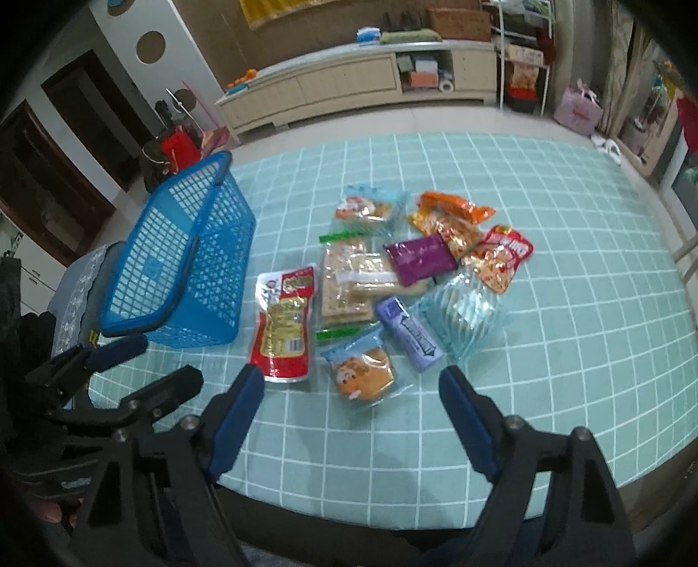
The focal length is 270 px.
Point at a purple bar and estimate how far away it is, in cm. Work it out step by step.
Position in the image: (412, 334)
Endpoints: (395, 343), (420, 323)
Apparent span = sqrt((420 - 395)^2 + (343 - 323)^2) = 32 px
Real span ≈ 3.2 cm
Depth = focal length * real span / apparent span = 270 * 3.2 / 32 = 27.0 cm
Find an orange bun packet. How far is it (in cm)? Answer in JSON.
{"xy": [364, 372], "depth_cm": 24.1}
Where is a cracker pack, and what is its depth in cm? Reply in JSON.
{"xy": [349, 279], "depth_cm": 28.6}
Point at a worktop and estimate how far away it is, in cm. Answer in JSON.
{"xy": [567, 279], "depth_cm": 24.1}
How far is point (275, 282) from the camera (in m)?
0.33
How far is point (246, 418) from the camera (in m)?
0.09
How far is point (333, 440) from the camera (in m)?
0.24
